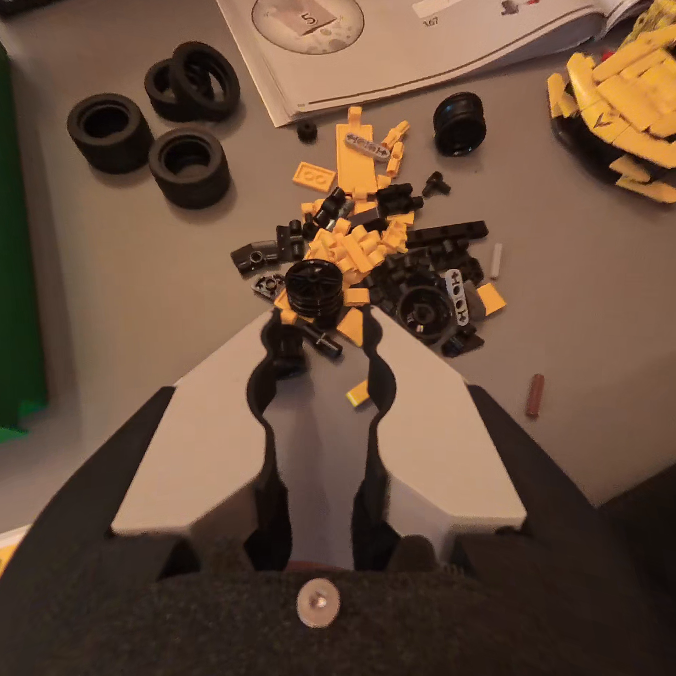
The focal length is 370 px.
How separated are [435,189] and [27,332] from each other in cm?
24.5

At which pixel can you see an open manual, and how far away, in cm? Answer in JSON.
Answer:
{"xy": [401, 14], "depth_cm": 29.2}

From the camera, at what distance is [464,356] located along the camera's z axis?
20.6 centimetres

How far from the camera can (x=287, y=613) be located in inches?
1.87

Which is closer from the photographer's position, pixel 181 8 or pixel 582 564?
pixel 582 564

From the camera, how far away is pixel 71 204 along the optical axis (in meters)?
0.22

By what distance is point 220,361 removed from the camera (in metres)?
0.10

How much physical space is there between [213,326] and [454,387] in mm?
147

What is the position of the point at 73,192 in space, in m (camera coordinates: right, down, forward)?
(-0.163, -0.089, 0.224)

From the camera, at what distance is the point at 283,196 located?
0.769 ft

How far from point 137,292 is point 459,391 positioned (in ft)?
0.61

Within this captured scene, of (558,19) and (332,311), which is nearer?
(332,311)

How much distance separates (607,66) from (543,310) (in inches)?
6.29

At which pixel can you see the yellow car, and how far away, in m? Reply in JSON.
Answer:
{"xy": [669, 114], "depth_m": 0.225}

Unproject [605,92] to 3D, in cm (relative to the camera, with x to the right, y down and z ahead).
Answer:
(16.3, -15.0, 23.4)

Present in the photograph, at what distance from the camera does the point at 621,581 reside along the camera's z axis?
0.06 metres

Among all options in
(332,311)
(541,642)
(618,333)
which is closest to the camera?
(541,642)

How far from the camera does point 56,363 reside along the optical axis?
7.47 inches

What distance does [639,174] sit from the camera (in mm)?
241
